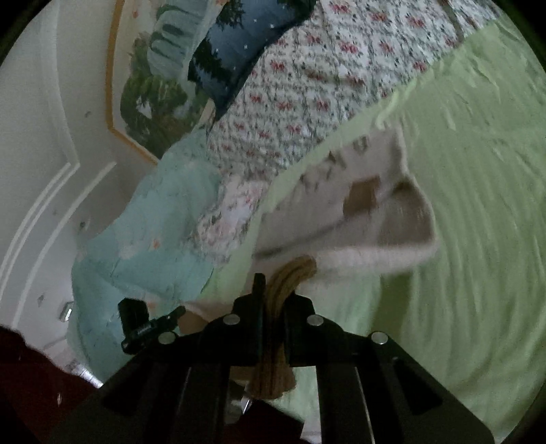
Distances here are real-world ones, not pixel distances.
### How far do you reckon the spot at [129, 268] is from the spot at [203, 293]?
About 31.1 centimeters

### How far do you reckon the spot at [310, 149] is from the spot at [107, 192]?
About 263.8 centimeters

### How far do you reckon the spot at [385, 165] is from the spot at [251, 240]?
About 52.5 centimeters

### Need to know how much deeper the spot at [107, 192] is than the spot at [251, 240].
About 133.1 centimeters

### Which is further off, the spot at [203, 293] or the spot at [385, 165]?
The spot at [203, 293]

